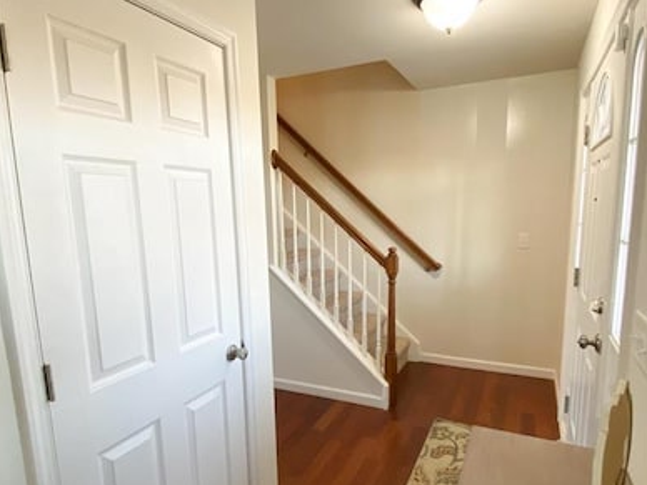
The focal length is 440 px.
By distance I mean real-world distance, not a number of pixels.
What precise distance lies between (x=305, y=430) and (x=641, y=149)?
2279mm

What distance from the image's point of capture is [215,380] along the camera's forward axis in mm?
1491

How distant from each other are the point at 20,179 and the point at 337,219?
2.28 meters

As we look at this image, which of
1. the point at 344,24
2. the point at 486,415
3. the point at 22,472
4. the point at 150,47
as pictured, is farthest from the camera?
the point at 486,415

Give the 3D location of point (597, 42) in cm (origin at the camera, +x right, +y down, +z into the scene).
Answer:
(125, -90, 210)

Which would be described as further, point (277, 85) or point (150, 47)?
point (277, 85)

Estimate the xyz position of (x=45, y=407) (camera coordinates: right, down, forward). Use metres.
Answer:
(-0.64, 0.38, 0.96)

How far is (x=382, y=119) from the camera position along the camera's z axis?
12.5 feet

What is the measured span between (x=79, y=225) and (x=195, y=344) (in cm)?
54

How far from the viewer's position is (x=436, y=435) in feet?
8.50

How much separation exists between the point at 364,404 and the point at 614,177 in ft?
6.93

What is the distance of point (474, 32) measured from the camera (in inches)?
97.9

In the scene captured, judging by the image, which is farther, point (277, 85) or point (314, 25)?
point (277, 85)

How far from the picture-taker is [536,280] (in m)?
3.44

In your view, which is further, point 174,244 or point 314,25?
point 314,25

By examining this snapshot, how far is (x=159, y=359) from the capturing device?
126 centimetres

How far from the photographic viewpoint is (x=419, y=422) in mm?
2768

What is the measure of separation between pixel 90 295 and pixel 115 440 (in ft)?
1.33

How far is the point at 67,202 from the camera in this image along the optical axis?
1.03 meters

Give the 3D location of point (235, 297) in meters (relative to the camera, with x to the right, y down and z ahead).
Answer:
(-0.32, 0.21, 1.60)

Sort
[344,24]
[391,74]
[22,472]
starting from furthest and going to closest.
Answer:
[391,74]
[344,24]
[22,472]

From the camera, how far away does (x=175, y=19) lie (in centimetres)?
135

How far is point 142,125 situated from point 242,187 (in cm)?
45
